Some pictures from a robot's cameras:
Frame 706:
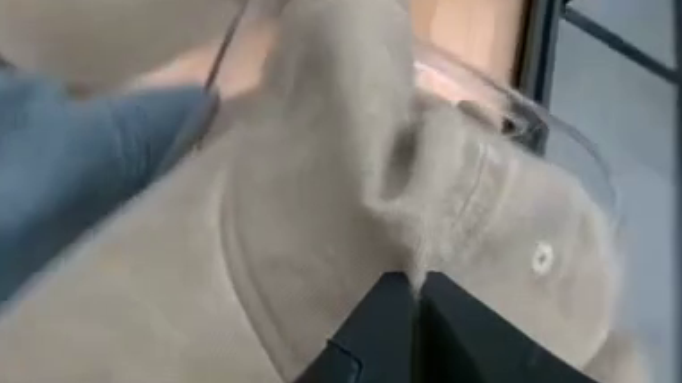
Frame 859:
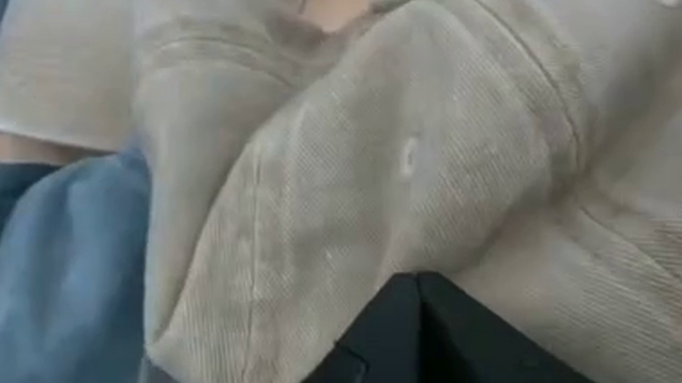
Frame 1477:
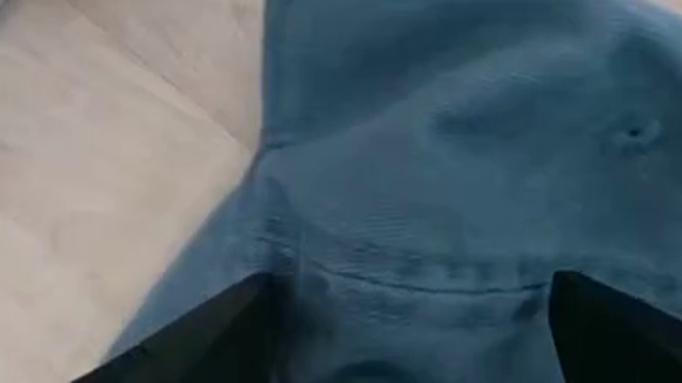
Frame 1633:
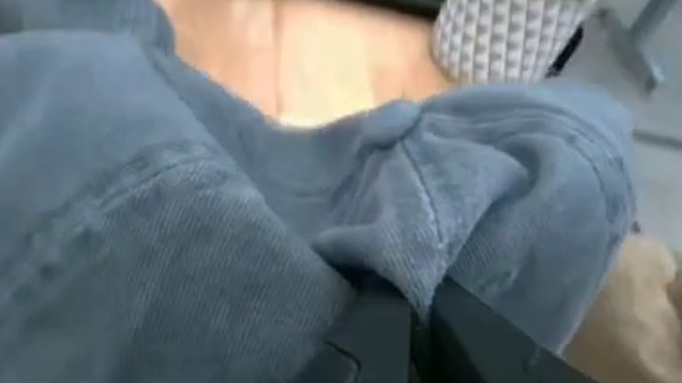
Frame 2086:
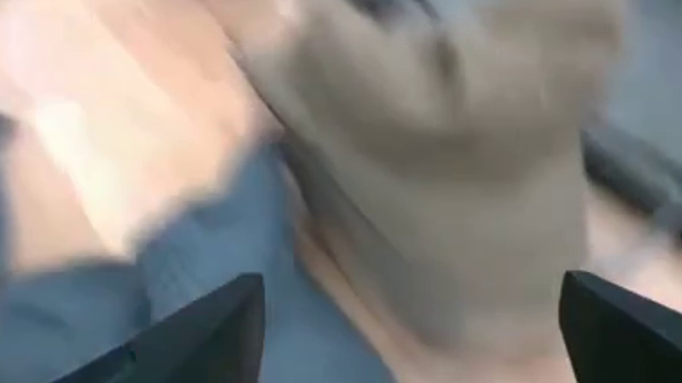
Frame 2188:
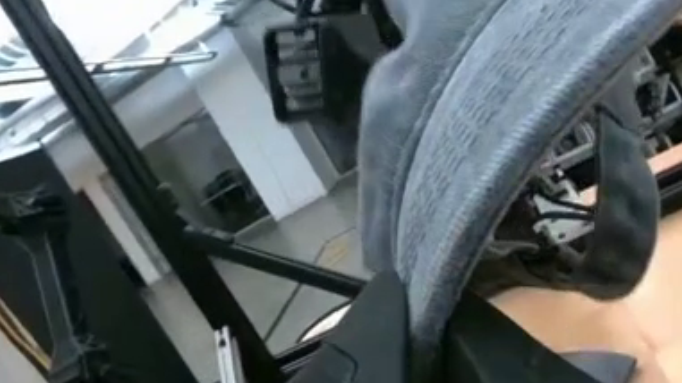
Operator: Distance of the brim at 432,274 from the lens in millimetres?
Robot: 86 mm.
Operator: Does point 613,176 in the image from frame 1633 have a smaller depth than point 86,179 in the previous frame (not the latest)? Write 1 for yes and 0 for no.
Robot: 1
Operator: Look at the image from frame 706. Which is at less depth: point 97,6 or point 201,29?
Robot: Point 97,6.
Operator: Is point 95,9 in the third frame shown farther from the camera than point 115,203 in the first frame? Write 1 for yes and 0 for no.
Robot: 0
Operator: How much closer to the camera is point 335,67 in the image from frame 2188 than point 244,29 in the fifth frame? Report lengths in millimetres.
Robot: 207 mm.
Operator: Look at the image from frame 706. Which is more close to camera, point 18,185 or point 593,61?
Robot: Point 18,185.
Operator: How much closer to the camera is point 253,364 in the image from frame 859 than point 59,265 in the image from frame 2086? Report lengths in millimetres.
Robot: 229 mm.
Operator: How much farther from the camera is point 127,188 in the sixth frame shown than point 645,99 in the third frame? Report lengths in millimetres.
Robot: 557 mm.
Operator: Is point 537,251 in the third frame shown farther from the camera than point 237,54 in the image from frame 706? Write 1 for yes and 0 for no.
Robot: 0
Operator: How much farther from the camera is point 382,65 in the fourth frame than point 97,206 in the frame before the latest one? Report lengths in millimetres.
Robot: 200 mm.
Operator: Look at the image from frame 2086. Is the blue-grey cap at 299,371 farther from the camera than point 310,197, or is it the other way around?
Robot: Point 310,197.
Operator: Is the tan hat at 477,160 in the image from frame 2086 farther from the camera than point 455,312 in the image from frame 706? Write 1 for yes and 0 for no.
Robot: 1
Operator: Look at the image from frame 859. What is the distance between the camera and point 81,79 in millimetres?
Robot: 230 mm.
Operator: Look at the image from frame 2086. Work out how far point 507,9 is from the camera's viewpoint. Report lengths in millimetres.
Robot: 273 mm.
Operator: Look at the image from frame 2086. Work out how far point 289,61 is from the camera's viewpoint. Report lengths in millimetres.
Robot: 299 mm.
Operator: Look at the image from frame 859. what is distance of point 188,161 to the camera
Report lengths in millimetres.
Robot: 130 mm.
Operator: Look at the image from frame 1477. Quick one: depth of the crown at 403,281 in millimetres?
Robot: 115 mm.
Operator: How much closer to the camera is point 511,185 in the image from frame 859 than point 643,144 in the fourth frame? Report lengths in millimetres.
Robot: 2260 mm.
